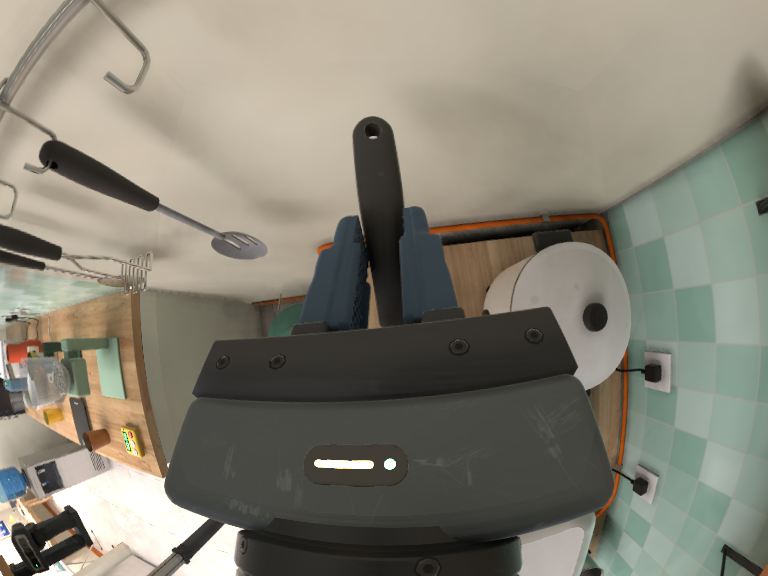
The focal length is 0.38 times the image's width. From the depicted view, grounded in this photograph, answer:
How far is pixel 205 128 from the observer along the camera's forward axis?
0.192 m

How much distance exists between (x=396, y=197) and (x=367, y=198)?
0.015 m

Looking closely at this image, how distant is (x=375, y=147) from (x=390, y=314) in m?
0.091

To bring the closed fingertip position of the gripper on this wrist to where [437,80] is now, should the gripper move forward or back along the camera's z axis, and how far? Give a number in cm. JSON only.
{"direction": "forward", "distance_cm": 3.6}

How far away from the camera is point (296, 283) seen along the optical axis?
1.067 m

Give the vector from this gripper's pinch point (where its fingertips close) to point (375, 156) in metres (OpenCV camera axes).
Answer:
(-0.005, -0.043, -0.004)

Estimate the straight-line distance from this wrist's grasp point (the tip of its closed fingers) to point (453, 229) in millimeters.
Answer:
455

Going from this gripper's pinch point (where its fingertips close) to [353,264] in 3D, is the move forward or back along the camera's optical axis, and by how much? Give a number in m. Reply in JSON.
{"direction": "back", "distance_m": 0.040}

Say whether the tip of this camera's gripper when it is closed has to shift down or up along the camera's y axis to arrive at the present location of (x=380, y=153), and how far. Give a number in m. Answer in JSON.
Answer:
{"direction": "up", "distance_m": 0.045}

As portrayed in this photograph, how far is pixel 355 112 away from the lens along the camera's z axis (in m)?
0.219

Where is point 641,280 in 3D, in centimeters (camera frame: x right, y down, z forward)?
(55.9, -1.6, 45.6)

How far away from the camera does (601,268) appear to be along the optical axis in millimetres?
373

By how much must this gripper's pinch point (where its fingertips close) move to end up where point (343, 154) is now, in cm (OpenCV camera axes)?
(-4.4, -11.4, 13.4)

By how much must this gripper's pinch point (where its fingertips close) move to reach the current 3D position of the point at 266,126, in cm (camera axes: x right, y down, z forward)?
(-10.4, -11.4, 6.3)

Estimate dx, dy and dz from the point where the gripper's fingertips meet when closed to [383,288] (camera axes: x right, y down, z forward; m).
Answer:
(-0.001, 0.029, -0.003)

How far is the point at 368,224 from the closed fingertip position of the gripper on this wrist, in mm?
10

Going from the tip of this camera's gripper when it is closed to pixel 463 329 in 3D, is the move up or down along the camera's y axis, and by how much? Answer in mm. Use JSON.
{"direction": "down", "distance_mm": 38}

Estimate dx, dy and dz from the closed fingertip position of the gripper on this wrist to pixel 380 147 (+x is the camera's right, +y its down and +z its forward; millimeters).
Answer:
(-2, -49, -4)

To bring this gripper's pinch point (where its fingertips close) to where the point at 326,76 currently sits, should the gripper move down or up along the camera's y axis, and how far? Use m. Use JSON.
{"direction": "up", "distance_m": 0.127}

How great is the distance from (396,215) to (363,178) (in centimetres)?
2.7
